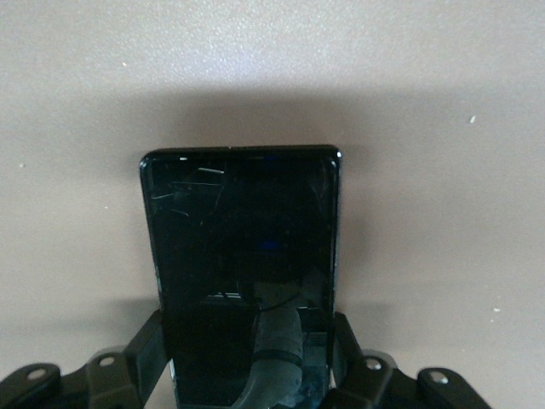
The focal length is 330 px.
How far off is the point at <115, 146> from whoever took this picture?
approx. 12.2 cm

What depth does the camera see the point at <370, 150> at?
approx. 12.2 cm

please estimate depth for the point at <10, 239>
approx. 13.5 cm

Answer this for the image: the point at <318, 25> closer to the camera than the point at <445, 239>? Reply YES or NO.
YES

